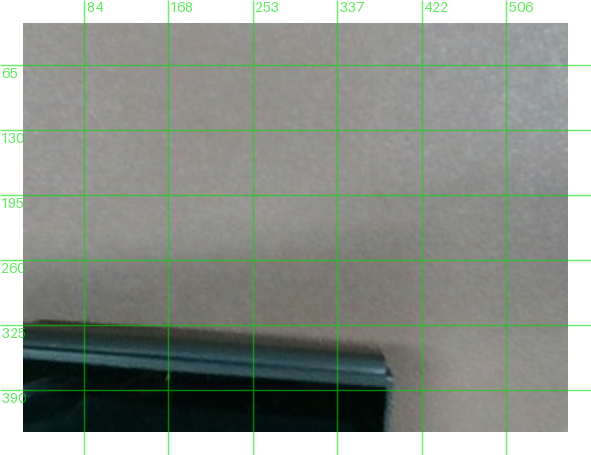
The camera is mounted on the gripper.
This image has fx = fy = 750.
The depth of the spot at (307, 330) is 0.143 m.
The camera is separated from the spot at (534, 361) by 0.142 m.
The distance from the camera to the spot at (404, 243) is 0.141 m.
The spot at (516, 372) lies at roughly 0.142 m from the camera.
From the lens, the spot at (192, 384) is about 0.128 m away.
